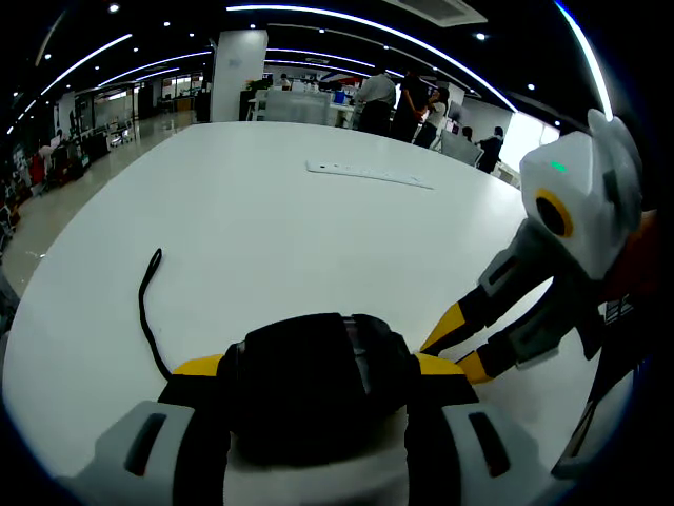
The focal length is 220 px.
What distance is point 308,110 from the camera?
128.6cm

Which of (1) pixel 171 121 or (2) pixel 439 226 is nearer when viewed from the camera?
(2) pixel 439 226

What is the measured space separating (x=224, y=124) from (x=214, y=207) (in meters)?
0.677

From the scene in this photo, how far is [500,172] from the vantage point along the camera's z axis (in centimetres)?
379.1

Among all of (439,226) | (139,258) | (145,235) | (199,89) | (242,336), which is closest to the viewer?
(242,336)

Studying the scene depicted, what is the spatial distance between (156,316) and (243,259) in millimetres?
97

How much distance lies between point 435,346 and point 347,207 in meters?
0.219

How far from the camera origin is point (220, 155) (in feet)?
1.322

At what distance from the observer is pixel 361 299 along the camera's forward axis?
0.187 meters

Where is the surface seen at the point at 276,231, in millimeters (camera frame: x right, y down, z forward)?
(-56, -28, 236)

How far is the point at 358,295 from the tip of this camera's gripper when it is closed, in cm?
8.2

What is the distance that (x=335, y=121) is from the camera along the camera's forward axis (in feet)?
8.747

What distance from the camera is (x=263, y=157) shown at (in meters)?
0.415

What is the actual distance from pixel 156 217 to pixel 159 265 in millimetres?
95

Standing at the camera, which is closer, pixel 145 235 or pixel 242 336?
pixel 242 336

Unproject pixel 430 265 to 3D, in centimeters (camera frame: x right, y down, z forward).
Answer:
(12.0, 1.0, 24.2)

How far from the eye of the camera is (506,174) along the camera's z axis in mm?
3709

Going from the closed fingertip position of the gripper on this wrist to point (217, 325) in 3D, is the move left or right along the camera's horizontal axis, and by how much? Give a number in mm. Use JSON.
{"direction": "left", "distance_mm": 85}

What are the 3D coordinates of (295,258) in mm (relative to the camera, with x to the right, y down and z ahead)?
(-31, 2, 210)

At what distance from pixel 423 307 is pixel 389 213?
16.8cm

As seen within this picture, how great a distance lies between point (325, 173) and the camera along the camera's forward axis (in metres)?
0.394

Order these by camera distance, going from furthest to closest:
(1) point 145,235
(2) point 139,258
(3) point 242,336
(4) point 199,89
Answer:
(4) point 199,89 > (1) point 145,235 > (2) point 139,258 > (3) point 242,336

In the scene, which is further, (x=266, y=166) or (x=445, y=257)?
(x=266, y=166)

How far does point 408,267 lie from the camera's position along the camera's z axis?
232 millimetres

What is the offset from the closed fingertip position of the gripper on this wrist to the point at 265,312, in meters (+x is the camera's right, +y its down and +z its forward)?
(-0.051, -0.016, 0.045)

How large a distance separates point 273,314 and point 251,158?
36.1 cm

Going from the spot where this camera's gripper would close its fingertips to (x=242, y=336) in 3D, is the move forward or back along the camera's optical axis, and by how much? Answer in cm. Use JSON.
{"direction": "forward", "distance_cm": 2.6}
